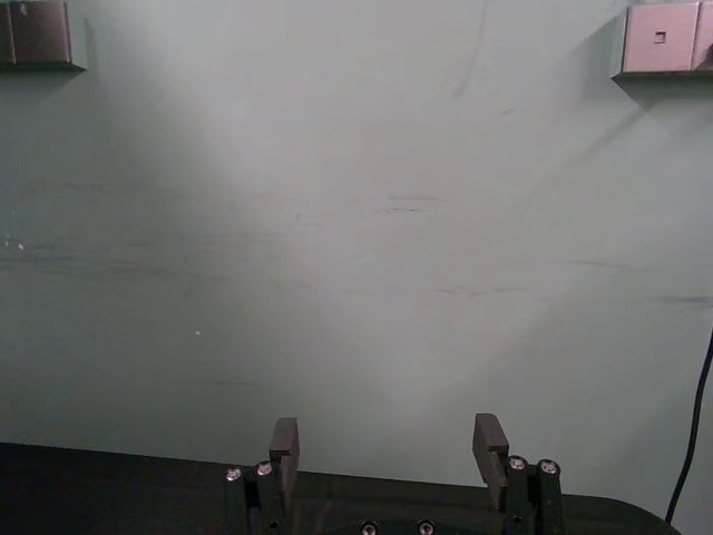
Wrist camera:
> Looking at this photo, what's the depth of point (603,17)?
0.614 meters.
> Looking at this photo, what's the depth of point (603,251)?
0.665 meters.
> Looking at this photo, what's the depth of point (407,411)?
0.748 meters.
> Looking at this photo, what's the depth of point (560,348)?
0.699 meters.
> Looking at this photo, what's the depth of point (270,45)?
0.666 meters.
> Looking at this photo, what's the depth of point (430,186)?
0.678 meters.
